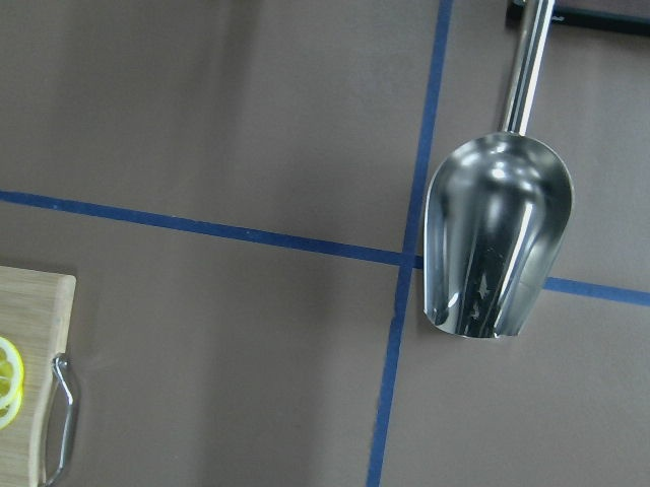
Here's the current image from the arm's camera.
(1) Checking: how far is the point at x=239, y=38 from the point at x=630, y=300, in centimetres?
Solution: roughly 36.8 centimetres
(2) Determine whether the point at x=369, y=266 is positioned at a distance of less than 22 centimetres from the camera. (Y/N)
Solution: N
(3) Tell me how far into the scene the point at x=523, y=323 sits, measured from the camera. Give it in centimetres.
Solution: roughly 33.0 centimetres
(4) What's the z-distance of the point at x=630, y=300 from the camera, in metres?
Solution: roughly 0.350 metres
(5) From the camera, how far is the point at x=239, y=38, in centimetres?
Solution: roughly 38.5 centimetres
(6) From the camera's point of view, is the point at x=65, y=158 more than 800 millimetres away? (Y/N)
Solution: N
